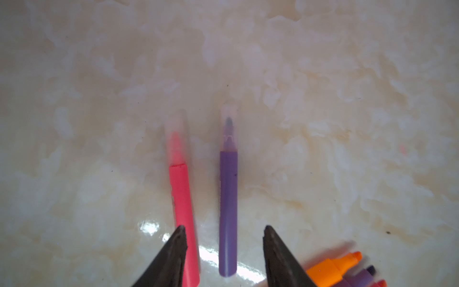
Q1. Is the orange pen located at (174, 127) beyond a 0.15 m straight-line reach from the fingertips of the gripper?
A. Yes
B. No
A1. B

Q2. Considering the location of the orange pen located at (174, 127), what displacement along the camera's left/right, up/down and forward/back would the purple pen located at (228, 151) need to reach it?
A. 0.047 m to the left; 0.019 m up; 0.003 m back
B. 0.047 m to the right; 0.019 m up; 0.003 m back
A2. A

